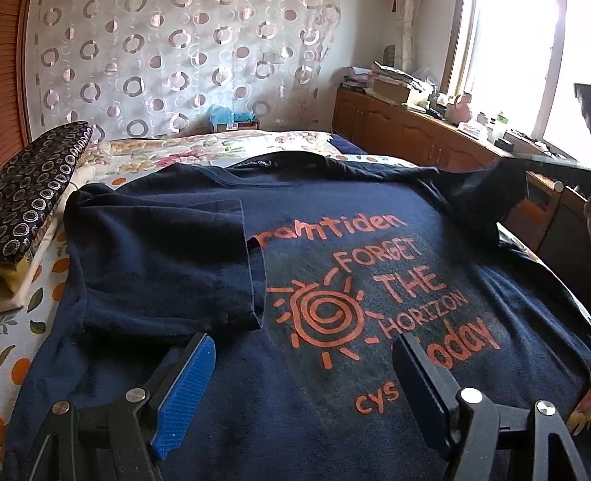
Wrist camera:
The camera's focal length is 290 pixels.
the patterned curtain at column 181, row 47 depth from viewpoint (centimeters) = 133.2
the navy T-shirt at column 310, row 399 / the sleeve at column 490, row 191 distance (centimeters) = 28.0
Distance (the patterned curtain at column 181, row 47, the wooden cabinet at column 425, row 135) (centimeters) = 149.0
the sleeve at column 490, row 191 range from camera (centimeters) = 25.7
